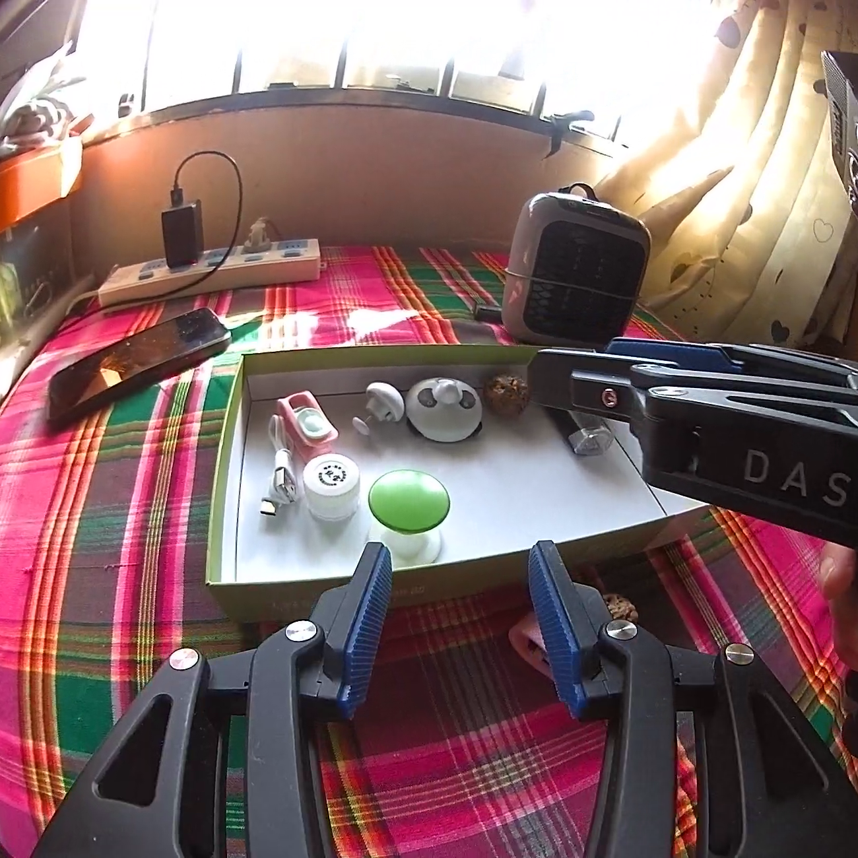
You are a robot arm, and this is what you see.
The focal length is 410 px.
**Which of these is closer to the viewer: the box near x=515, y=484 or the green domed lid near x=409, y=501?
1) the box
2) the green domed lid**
2

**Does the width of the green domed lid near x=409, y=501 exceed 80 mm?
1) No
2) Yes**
1

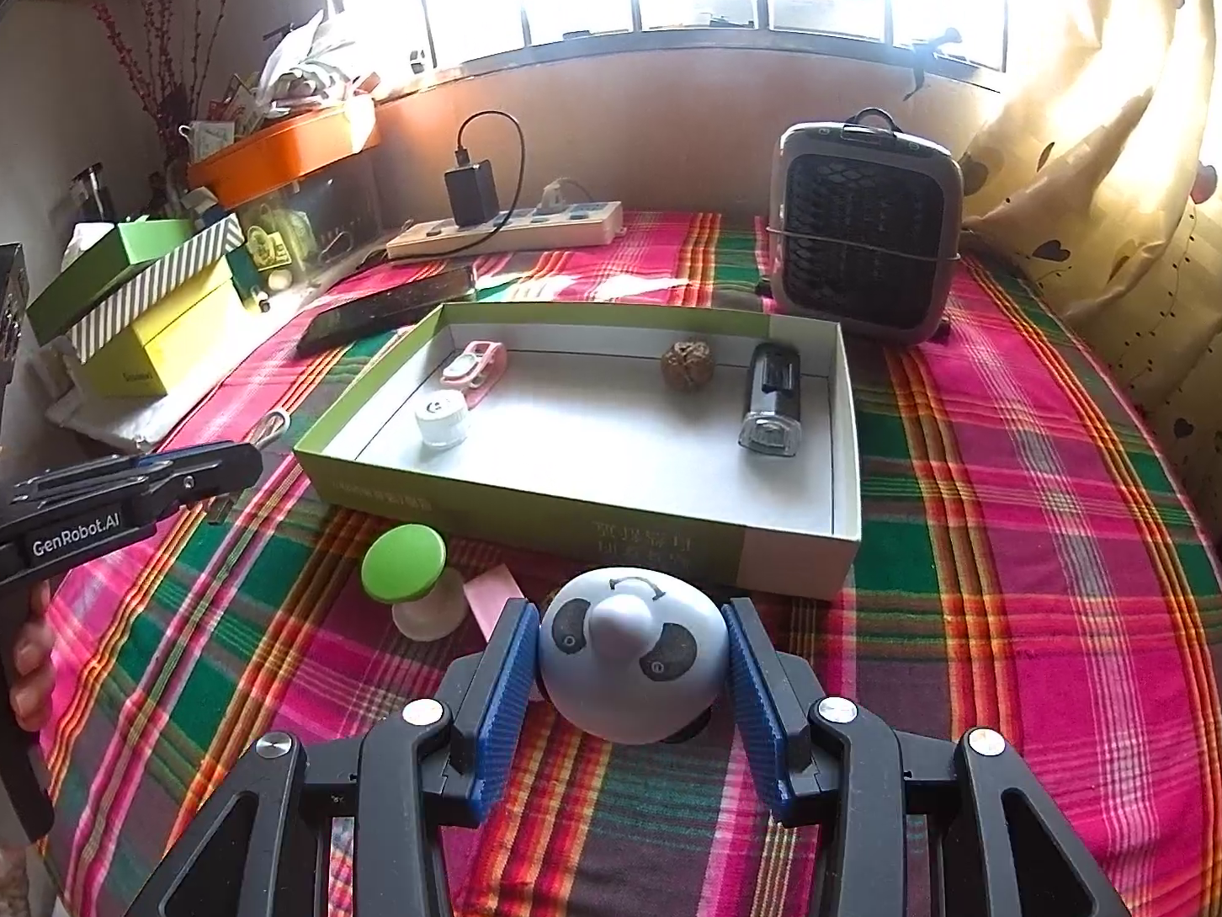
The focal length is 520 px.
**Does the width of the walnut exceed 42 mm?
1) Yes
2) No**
2

